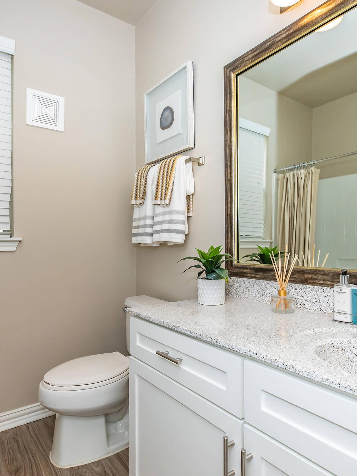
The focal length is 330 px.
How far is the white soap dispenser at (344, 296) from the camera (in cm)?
105.7
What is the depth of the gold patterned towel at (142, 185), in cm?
198.6
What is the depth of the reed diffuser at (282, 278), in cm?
122.4
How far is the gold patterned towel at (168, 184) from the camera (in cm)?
179.6
